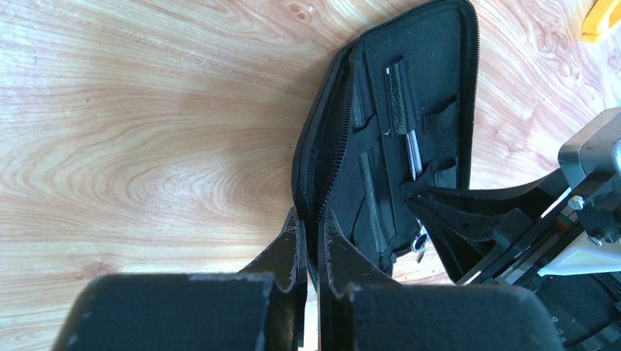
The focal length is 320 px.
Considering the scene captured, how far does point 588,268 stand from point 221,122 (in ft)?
0.621

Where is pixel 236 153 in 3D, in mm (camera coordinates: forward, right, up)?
(176, -44, 14)

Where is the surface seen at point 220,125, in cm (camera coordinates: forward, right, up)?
(16.4, -5.0, 2.8)

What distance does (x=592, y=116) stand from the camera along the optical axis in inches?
20.42

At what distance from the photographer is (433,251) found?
372mm

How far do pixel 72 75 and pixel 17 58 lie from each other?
16 mm

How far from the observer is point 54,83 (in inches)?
4.71

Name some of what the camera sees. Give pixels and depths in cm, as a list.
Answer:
- blade [414,153]: 24.9 cm
- case [432,66]: 23.3 cm

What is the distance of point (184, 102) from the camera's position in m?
0.149

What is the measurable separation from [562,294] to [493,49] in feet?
0.690

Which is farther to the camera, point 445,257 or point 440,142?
point 440,142

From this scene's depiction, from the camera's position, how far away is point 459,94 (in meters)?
0.261

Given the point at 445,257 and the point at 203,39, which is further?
the point at 445,257

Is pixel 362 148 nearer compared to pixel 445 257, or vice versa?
pixel 362 148

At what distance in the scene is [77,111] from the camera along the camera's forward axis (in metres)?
0.127

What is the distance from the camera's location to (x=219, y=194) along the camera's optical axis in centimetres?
18.0

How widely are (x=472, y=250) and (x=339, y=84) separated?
146mm

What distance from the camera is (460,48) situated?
0.799 feet
